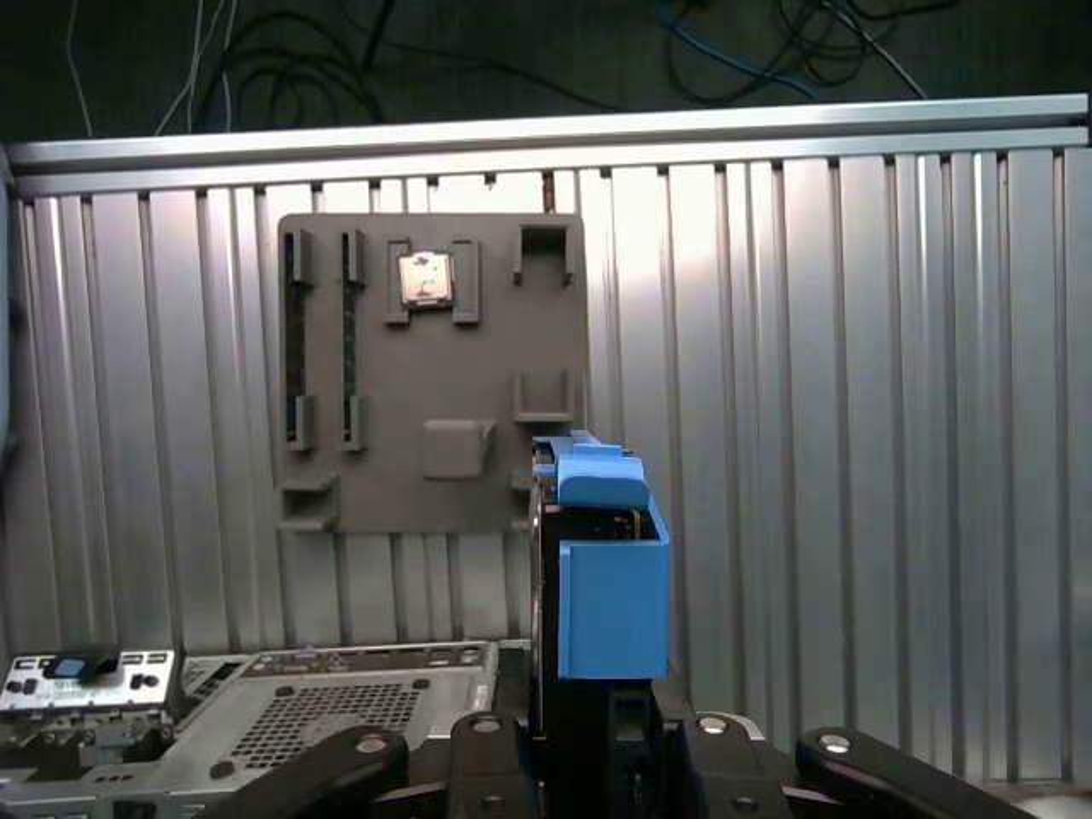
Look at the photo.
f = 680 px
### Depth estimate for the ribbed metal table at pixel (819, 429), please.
47.5 centimetres.

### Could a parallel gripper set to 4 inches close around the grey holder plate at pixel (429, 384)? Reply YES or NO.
NO.

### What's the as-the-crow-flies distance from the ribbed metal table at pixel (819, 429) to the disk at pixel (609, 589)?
40.6 centimetres.

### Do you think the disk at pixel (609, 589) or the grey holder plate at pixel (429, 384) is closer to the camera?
The disk.

